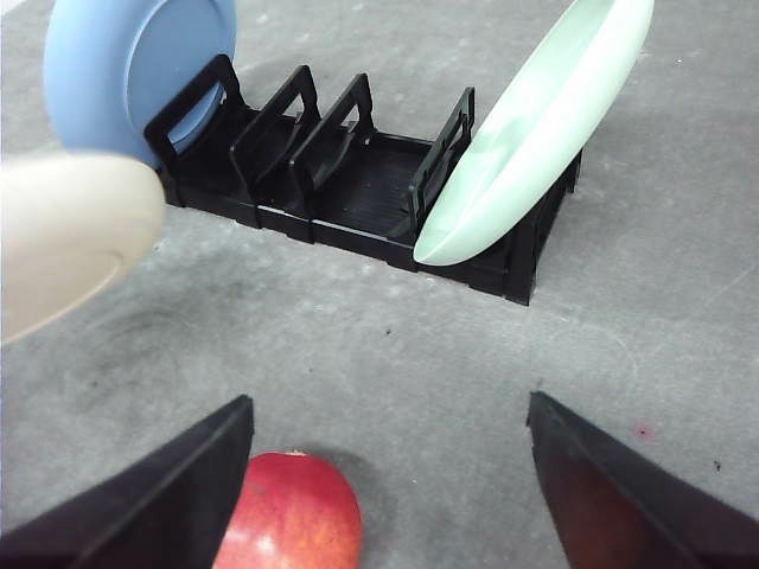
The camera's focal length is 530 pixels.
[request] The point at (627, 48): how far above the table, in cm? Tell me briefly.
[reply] Its height is 16.3 cm.
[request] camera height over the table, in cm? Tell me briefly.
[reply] It's 30.3 cm up.
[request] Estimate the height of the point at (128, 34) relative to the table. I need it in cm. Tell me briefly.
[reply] Its height is 14.6 cm.
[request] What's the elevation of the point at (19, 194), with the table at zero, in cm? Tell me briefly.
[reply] It's 16.1 cm up.
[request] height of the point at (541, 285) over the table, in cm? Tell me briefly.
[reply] Its height is 0.0 cm.
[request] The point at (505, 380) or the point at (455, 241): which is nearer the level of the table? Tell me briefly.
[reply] It's the point at (505, 380).
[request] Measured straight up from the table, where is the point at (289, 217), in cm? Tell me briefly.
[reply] It's 2.3 cm up.
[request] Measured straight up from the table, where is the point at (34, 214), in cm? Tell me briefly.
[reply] Its height is 15.1 cm.
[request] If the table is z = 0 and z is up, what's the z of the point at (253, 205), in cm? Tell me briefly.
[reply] Its height is 2.4 cm.
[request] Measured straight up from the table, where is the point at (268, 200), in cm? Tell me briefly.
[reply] Its height is 1.8 cm.
